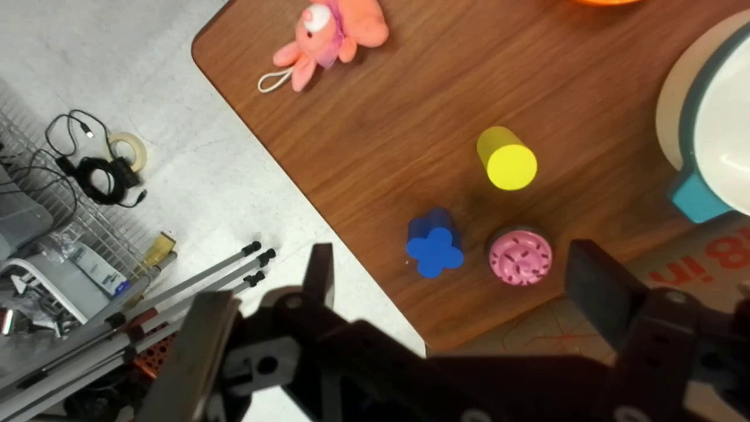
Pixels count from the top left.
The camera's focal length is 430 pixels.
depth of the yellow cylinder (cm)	27
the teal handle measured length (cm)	3
